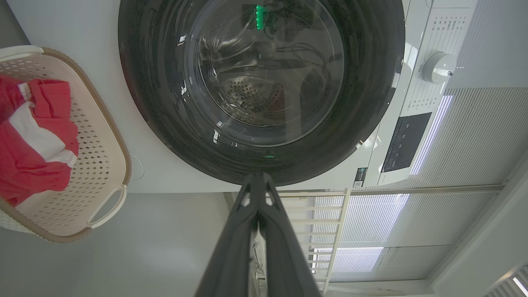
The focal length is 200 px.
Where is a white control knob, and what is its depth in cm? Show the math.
Location: (440, 64)
Edges: (434, 83), (444, 52)
Apparent size = sqrt((444 - 434)**2 + (83 - 52)**2) = 33 px
Physical size ~ 5.3 cm
Distance from the camera = focal length * physical size / apparent size = 200 * 5.3 / 33 = 32.1 cm
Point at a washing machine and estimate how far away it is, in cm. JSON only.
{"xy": [285, 88], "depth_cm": 39.8}
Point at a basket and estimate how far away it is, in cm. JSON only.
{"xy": [54, 215], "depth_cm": 32.9}
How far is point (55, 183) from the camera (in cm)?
29.4
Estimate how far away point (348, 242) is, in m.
1.786
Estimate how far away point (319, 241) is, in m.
1.583
